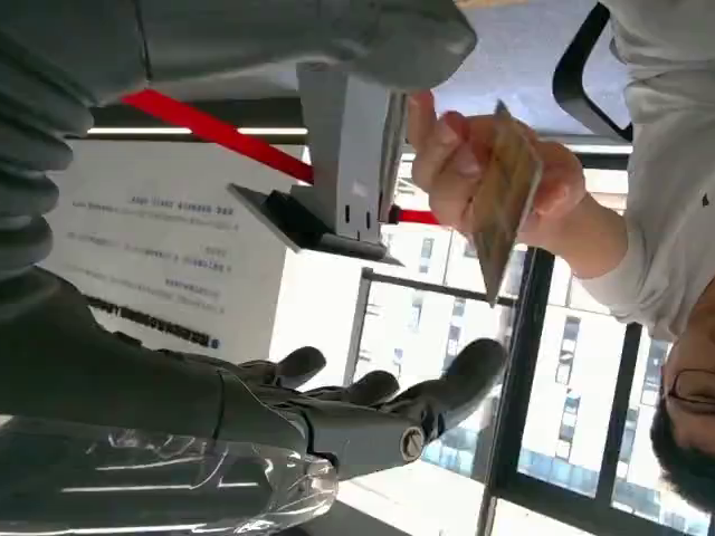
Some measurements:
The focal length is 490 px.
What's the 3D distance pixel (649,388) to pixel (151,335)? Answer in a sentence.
That's roughly 3.53 m.
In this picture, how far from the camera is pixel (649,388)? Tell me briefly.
Depth: 3.04 m.
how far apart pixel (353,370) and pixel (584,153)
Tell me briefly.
Roughly 2.55 m.
